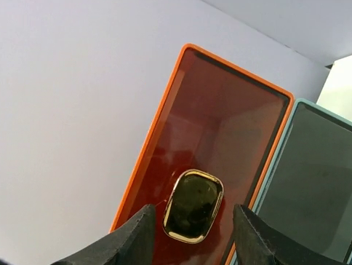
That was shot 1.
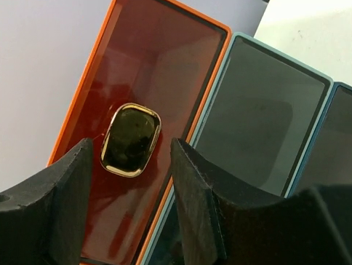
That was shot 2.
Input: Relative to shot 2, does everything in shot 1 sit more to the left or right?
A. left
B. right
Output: B.
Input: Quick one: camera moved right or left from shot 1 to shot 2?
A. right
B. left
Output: A.
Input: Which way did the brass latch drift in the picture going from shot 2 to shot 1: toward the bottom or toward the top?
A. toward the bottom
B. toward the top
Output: A.
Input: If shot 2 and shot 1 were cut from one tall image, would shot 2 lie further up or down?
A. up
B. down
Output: B.
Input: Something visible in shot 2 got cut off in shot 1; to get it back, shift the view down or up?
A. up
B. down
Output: B.
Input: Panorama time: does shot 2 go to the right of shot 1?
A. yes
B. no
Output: A.
